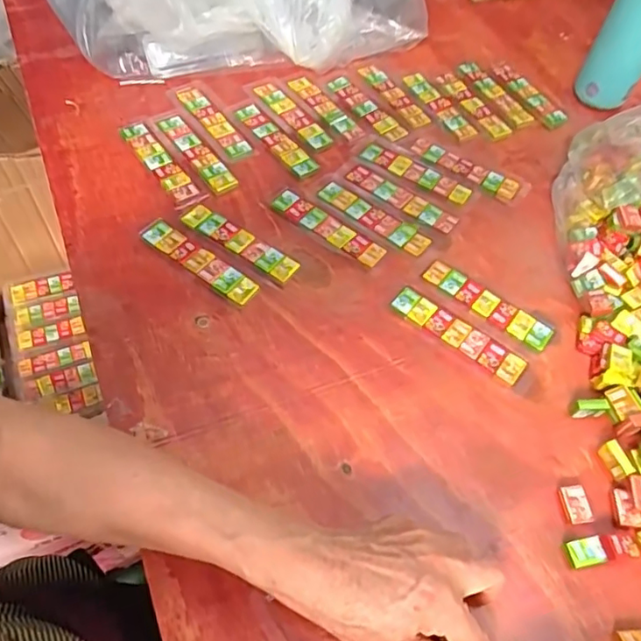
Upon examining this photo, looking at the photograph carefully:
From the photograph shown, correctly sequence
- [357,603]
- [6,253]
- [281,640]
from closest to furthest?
[357,603]
[281,640]
[6,253]

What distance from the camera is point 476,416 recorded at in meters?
0.431

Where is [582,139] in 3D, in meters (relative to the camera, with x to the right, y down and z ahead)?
(0.273, -0.188, 0.576)

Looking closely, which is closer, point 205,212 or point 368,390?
point 368,390

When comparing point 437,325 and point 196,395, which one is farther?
point 437,325

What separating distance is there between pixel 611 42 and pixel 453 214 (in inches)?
11.22

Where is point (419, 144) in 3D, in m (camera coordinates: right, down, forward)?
(0.105, -0.188, 0.590)

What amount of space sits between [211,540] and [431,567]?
0.124m

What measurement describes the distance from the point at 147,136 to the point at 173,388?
0.284 meters

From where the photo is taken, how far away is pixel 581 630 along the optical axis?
35.1 cm

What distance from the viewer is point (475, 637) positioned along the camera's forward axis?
306 millimetres

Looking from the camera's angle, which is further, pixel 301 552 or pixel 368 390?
pixel 368 390

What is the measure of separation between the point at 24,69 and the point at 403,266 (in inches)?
19.85

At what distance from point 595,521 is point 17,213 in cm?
72.1

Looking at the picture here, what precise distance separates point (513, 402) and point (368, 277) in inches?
6.38

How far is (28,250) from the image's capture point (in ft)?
2.501

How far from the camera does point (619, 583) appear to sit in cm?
36.8

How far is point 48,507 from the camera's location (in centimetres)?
30.6

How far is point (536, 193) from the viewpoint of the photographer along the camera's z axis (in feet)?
1.861

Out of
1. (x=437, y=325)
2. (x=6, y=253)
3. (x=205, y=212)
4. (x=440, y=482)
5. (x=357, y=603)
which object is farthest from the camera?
(x=6, y=253)

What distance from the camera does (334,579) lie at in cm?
30.2

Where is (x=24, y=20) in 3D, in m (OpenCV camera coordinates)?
(-0.373, -0.379, 0.697)

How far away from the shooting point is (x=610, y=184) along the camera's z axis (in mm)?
522
